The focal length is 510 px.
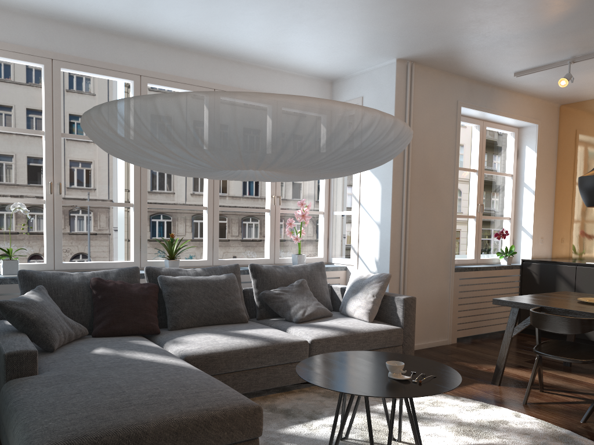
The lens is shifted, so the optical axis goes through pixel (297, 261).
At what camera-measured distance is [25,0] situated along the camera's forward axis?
3.66 meters

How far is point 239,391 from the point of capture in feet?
11.1

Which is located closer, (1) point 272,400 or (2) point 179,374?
(2) point 179,374

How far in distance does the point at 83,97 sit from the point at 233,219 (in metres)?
20.2

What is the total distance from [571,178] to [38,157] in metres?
56.5

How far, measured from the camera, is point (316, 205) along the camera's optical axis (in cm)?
5418

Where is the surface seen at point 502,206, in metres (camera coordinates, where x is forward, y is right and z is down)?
(50.26, 20.15, -5.34)

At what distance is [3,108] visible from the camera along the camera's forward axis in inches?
2046

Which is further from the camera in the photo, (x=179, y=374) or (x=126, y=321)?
(x=126, y=321)

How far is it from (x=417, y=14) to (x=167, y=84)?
2165 millimetres

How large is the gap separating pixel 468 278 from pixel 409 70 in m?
2.39

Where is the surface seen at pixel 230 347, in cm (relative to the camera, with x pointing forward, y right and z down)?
(337, -44, 57)

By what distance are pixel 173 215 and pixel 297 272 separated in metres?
50.5

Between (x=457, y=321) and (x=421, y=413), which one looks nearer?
(x=421, y=413)

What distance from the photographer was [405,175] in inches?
192

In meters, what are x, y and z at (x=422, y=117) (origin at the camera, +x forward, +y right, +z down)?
(5.00, 1.22, -1.40)

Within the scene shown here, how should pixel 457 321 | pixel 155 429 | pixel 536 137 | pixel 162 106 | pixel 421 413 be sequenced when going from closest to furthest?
1. pixel 162 106
2. pixel 155 429
3. pixel 421 413
4. pixel 457 321
5. pixel 536 137

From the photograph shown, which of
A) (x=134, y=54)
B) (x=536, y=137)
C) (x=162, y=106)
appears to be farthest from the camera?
(x=536, y=137)

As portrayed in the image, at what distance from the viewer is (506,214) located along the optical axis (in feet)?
85.7

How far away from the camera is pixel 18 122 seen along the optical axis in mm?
52412

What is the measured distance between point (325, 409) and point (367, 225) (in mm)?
2257

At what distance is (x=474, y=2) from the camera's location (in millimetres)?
3552

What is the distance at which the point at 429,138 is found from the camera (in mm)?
5077
